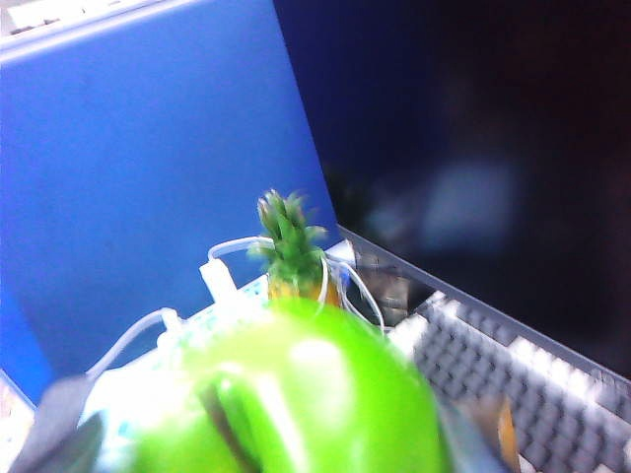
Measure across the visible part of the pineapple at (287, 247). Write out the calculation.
True size ≈ 12.9 cm
Edge pixels: (285, 295), (290, 195)
Apparent size = √((290 − 285)² + (295 − 195)²) = 100 px
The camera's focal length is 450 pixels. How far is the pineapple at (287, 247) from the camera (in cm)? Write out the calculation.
Depth = focal length × true size ÷ apparent size = 450 × 12.9 ÷ 100 = 58.0 cm
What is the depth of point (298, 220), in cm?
54.2
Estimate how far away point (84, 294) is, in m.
0.578
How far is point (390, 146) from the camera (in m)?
0.360
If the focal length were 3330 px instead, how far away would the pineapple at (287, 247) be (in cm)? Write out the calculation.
Depth = focal length × true size ÷ apparent size = 3330 × 12.9 ÷ 100 = 429.6 cm
